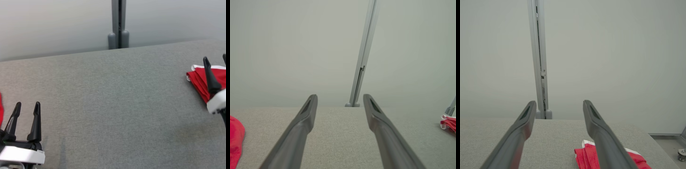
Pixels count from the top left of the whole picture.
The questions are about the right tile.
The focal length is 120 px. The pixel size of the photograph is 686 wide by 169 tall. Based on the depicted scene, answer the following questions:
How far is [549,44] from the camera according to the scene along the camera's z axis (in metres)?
0.59

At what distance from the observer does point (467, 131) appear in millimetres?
331

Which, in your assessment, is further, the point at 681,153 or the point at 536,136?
the point at 681,153

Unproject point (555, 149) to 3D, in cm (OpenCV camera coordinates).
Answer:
(-4.5, 17.8, 29.9)

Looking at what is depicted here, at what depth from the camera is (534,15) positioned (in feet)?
1.78

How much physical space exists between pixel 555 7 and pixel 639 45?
1.449 feet

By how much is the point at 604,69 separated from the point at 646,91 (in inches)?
11.05

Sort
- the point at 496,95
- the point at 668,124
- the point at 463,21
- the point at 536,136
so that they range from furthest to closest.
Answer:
1. the point at 668,124
2. the point at 496,95
3. the point at 463,21
4. the point at 536,136

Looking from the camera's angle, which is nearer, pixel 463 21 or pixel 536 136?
pixel 536 136

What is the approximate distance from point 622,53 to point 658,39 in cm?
17.0

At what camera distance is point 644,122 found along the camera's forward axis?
78.4cm

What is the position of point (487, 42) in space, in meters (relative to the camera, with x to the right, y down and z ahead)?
(-0.430, -0.215, 0.550)

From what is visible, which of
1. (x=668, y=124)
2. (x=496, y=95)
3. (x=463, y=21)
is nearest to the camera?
(x=463, y=21)

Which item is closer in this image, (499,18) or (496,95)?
(499,18)

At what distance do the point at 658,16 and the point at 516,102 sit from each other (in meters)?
0.84

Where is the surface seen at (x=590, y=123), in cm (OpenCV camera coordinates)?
(1.2, 2.8, 8.4)

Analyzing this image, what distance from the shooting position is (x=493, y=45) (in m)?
0.56

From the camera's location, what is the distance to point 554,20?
0.56 meters

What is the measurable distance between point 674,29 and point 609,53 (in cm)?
30.9

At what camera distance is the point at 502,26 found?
1.758 feet

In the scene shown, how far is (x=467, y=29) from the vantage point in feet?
1.70

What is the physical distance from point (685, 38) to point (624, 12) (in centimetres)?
33.0

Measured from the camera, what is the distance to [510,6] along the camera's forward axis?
515 mm
